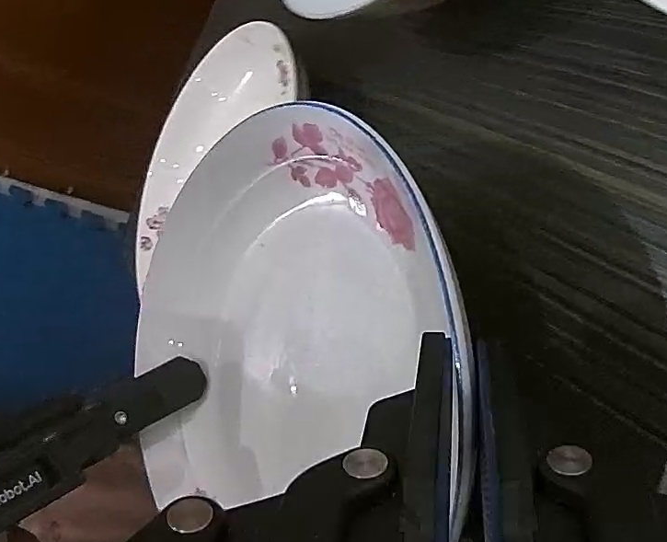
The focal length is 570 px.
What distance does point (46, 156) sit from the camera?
3.017 feet

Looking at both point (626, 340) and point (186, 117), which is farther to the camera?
point (186, 117)

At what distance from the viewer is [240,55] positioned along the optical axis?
1.031 feet

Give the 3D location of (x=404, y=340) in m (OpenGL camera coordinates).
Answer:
(0.020, -0.019, -0.158)

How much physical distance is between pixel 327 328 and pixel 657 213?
4.21 inches

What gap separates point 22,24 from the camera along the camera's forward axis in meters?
0.787

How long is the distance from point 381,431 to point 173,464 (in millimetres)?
156

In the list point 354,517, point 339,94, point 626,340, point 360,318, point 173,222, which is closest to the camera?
point 354,517

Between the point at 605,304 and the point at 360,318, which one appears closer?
the point at 605,304

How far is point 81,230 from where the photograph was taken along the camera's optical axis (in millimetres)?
1003

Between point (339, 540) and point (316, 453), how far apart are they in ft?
0.374

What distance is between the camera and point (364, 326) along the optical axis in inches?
6.68

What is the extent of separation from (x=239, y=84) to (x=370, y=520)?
0.959 ft

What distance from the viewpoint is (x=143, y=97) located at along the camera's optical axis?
3.128 ft

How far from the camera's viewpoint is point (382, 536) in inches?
2.86

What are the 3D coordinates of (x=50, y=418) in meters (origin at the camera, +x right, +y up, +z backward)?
(-0.108, -0.056, -0.188)

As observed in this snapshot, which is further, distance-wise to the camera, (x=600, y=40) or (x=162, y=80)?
(x=162, y=80)

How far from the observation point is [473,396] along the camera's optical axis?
105 mm

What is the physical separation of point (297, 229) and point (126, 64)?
86.6 centimetres

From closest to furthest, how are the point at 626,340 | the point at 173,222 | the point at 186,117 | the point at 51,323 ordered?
the point at 626,340
the point at 173,222
the point at 186,117
the point at 51,323

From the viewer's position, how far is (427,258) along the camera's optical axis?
142 millimetres

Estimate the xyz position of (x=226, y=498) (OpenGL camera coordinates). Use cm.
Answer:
(-4.5, -8.8, -20.7)

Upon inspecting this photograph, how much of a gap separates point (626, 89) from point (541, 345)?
0.277ft
